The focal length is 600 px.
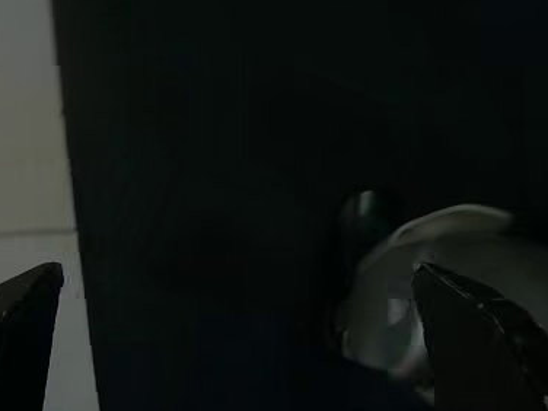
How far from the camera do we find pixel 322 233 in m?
0.632

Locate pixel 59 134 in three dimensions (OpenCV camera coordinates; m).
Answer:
(-0.224, -0.074, 0.602)

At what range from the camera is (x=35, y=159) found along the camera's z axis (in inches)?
23.84

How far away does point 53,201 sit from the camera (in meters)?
0.611

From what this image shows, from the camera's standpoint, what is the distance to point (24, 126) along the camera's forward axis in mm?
601

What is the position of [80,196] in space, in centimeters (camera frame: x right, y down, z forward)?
(-20.5, -1.0, 61.3)

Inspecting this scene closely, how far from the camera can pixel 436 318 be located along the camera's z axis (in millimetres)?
109

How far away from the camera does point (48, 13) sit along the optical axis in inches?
23.00

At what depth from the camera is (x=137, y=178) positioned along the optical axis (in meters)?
0.614

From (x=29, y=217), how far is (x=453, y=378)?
1.931 ft

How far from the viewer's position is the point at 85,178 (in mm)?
610

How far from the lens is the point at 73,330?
63.0cm

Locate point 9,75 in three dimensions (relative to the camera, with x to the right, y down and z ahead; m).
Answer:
(-0.274, -0.136, 0.593)
